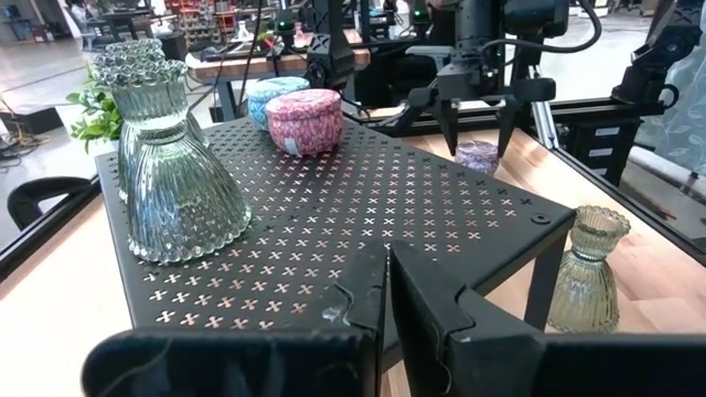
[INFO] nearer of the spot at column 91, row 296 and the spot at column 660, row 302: the spot at column 660, row 302
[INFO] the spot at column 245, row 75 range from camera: 1522 mm
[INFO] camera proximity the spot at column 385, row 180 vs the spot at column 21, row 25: the spot at column 385, row 180
